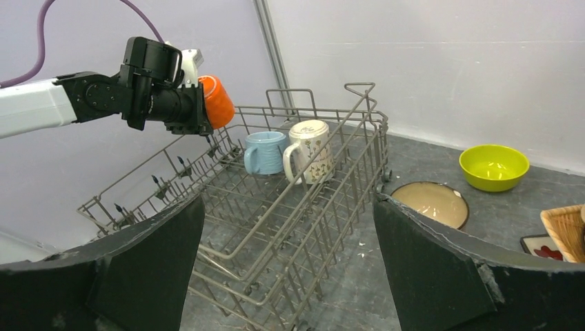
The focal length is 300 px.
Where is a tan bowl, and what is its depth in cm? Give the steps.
Pixel: (431, 198)
Opposite edges: (404, 185), (468, 216)
Size in pixels = √((468 − 404)² + (216 − 185)²) = 71 px
Physical size ≈ 11.6 cm
Depth = focal length × physical size ÷ size in pixels = 300 × 11.6 ÷ 71 = 49.0 cm
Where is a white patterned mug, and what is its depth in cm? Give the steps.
Pixel: (310, 131)
Opposite edges: (308, 120), (308, 183)
Size in pixels = 183 − 120 = 63 px
Physical size ≈ 13.8 cm
Depth = focal length × physical size ÷ size in pixels = 300 × 13.8 ÷ 63 = 65.7 cm
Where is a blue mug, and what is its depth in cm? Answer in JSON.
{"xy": [267, 143], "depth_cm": 68.7}
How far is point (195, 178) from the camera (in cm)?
84.9
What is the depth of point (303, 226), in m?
0.628
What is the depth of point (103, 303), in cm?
7.0
